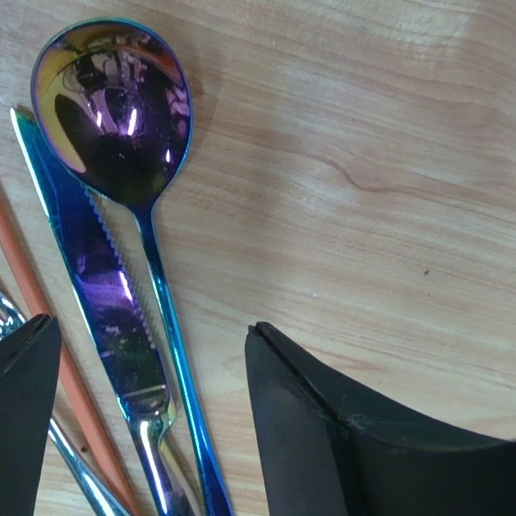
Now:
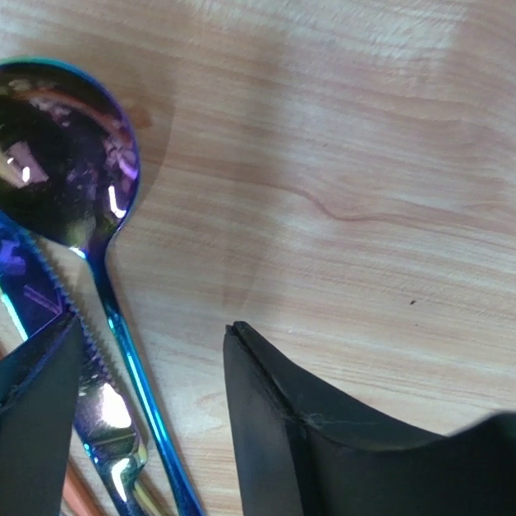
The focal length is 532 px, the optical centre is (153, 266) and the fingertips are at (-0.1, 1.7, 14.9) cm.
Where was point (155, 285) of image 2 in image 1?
[195, 244]
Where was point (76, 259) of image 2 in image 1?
[126, 215]
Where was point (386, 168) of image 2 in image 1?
[406, 144]
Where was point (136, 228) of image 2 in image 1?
[181, 189]
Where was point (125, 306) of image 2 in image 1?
[166, 263]
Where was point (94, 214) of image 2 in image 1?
[145, 174]
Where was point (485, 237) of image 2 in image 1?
[493, 212]
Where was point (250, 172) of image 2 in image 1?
[285, 141]
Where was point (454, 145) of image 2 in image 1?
[467, 124]
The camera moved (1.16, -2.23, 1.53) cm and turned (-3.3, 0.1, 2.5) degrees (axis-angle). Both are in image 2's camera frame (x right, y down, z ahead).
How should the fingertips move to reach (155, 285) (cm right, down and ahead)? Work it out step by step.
Same point in image 1: (195, 244)
Lens distortion: small
Without the rotation = (195, 244) rotated by (3.3, -0.1, -2.5) degrees = (193, 211)
Disparity in y = 211 − 285 = -74 px
Pixels from centre = 211 − 266 = -55 px
Depth = (focal length × move down − pixels from centre × move ahead) ÷ disparity = (532 × (-2.23) − (-55) × 1.53) ÷ (-74) = (-1186.36 − (-84.15)) ÷ (-74) = -1102.21 ÷ (-74) = 14.9 cm
Right of the camera = (x − centre x) × depth ÷ focal length = (155 − 153) × 14.9 ÷ 532 = 0.1 cm
Down from the camera = (y − centre y) × depth ÷ focal length = (285 − 266) × 14.9 ÷ 532 = 0.5 cm
From the fingertips = (right, down, depth) − fingertips = (0.1, 0.5, 14.9) − (-0.1, 1.7, 14.9) = (0.2, -1.2, 0.0) cm
Is that point where the fingertips would close? maybe
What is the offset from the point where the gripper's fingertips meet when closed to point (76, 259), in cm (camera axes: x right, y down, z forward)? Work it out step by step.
Same point in image 1: (126, 215)
Lens distortion: small
Without the rotation = (126, 215) rotated by (3.3, -0.1, -2.5) degrees = (122, 185)
Disparity in y = 185 − 259 = -74 px
Pixels from centre = 185 − 266 = -81 px
Depth = (focal length × move down − pixels from centre × move ahead) ÷ disparity = (532 × (-2.23) − (-81) × 1.53) ÷ (-74) = (-1186.36 − (-123.93)) ÷ (-74) = -1062.43 ÷ (-74) = 14.4 cm
Right of the camera = (x − centre x) × depth ÷ focal length = (76 − 153) × 14.4 ÷ 532 = -2.1 cm
Down from the camera = (y − centre y) × depth ÷ focal length = (259 − 266) × 14.4 ÷ 532 = -0.2 cm
From the fingertips = (right, down, depth) − fingertips = (-2.1, -0.2, 14.4) − (-0.1, 1.7, 14.9) = (-2.0, -1.9, -0.5) cm
Is that point where the fingertips would close? maybe
